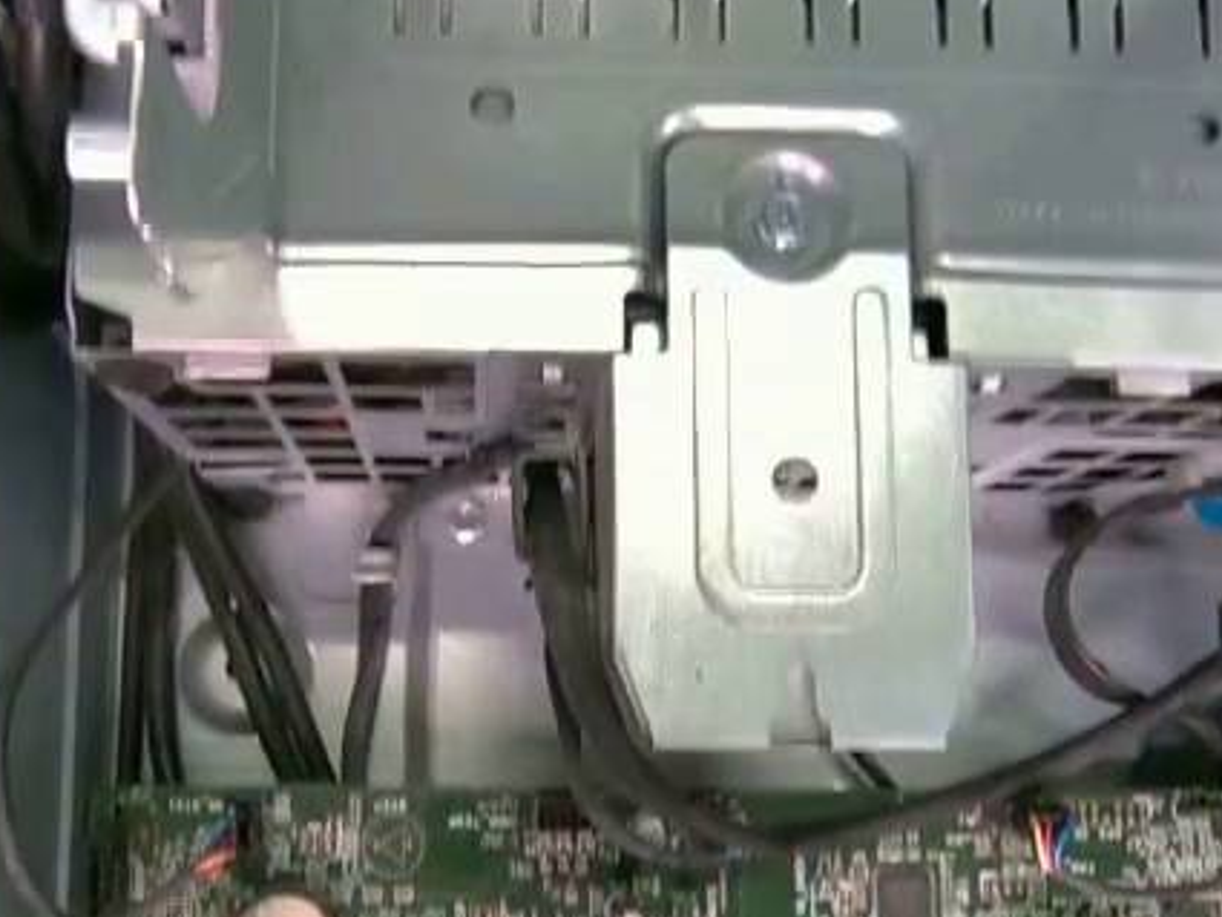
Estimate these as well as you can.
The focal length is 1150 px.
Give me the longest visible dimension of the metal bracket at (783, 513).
8.1 cm
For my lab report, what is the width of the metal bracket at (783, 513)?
4.8 cm
